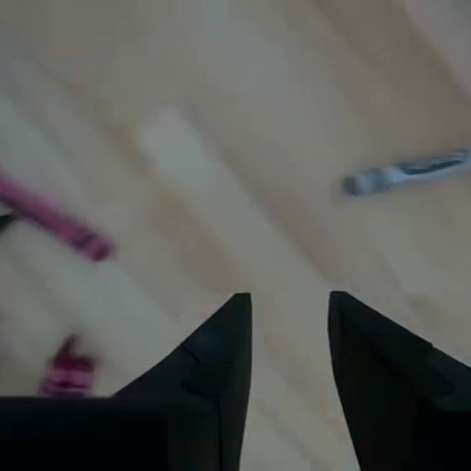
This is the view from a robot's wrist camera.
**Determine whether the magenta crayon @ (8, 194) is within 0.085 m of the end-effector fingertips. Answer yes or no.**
No.

